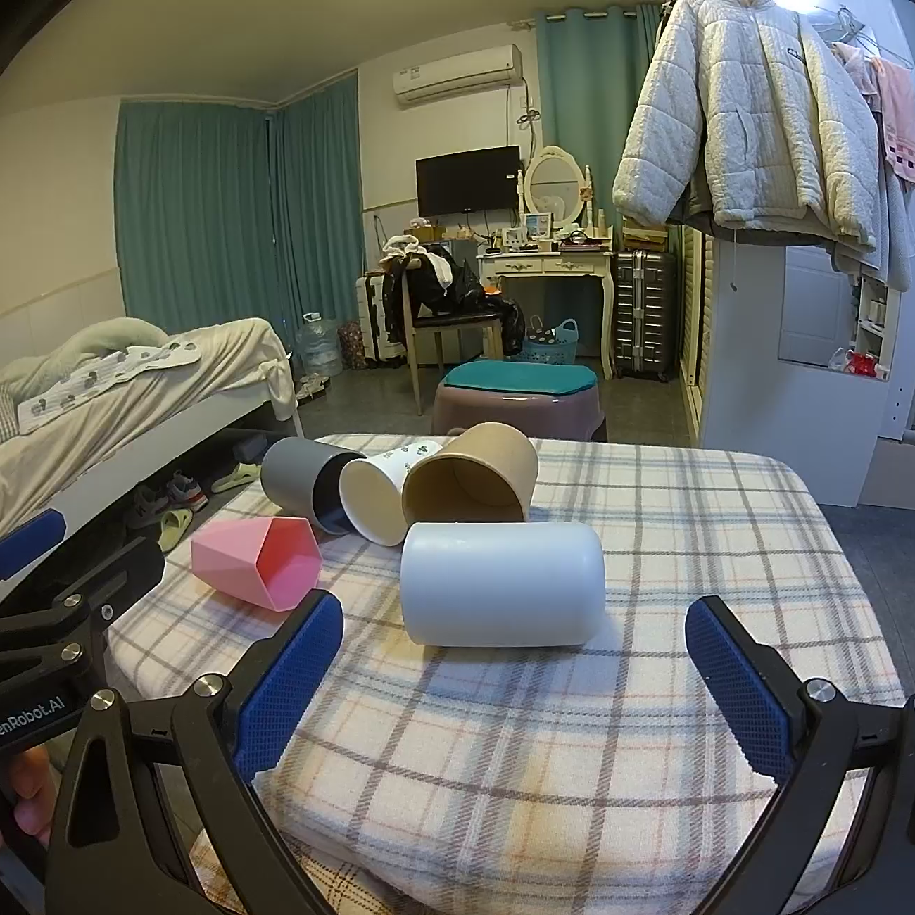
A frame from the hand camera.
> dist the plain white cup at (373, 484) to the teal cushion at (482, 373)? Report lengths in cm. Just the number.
61.5
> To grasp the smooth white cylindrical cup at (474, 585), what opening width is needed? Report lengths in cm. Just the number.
6.5
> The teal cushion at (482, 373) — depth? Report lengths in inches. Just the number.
34.9
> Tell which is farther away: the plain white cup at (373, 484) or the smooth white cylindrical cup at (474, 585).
plain white cup
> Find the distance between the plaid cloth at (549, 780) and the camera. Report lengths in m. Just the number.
0.163
